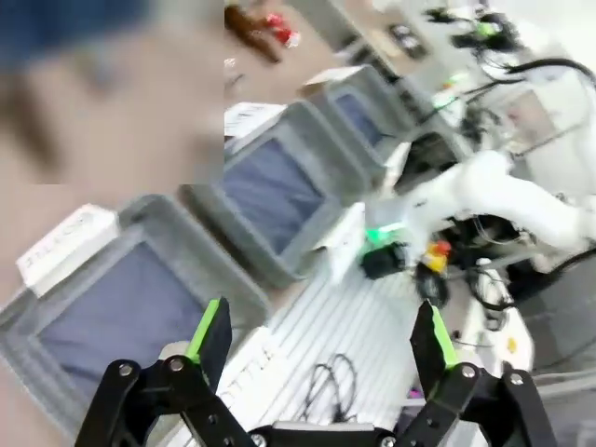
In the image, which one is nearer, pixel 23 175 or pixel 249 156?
pixel 23 175

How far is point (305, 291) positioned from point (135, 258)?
11.45 inches

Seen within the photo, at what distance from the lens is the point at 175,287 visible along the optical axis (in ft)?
1.474

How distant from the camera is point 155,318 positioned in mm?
421

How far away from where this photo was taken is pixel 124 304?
40.4cm

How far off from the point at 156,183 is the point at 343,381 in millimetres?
455

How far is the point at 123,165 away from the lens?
0.480 meters

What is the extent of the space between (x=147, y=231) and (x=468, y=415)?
46.1 cm

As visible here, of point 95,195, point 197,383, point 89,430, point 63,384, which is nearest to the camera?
point 89,430

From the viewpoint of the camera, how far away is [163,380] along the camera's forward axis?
0.089 m

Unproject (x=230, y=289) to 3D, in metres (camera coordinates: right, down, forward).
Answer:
(-0.106, 0.069, 0.467)

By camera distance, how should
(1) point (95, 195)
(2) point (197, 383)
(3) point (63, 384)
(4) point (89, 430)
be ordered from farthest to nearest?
(1) point (95, 195) → (3) point (63, 384) → (2) point (197, 383) → (4) point (89, 430)

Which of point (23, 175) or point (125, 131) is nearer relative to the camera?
point (23, 175)

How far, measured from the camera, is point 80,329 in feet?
1.162

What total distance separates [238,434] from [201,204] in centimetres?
48.1

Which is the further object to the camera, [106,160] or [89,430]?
[106,160]

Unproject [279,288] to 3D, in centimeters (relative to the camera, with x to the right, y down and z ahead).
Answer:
(-4.1, 7.8, 54.7)

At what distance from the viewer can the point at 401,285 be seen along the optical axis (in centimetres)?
74.4

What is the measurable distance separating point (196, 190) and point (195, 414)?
47.3 cm

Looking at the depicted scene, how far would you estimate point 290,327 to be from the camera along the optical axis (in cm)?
53.6

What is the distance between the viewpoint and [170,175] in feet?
1.723

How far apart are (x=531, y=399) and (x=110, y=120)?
25.02 inches

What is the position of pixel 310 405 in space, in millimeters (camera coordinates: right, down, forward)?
(9, 259, 487)
